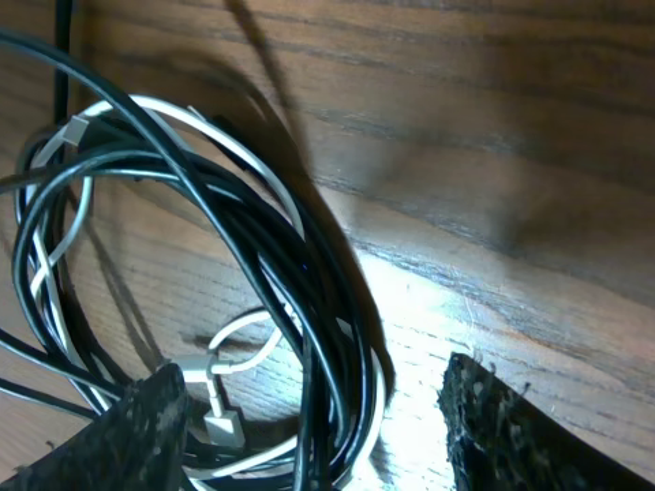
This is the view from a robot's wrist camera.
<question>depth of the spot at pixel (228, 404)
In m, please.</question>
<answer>Looks like 0.171 m.</answer>
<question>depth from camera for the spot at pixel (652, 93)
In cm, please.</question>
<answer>9.8 cm or so.</answer>
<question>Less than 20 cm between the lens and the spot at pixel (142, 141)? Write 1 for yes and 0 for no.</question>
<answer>1</answer>
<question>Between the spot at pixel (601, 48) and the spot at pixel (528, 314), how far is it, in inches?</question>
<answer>2.6 in</answer>
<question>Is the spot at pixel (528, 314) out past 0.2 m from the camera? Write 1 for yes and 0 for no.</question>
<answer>0</answer>
